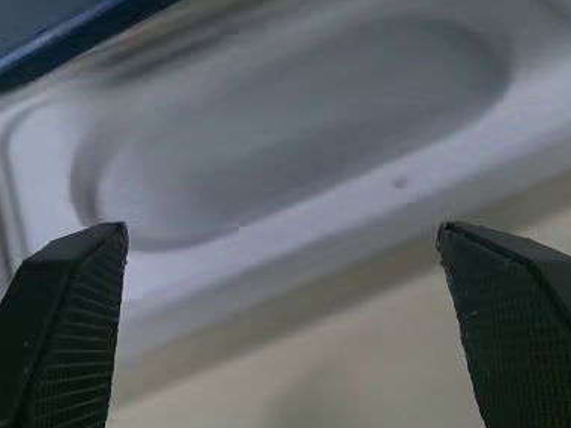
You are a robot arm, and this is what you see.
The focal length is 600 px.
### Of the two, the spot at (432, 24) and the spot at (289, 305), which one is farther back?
spot at (432, 24)

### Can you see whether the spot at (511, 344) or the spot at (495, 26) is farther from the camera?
spot at (495, 26)

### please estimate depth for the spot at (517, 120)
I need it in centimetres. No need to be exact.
16

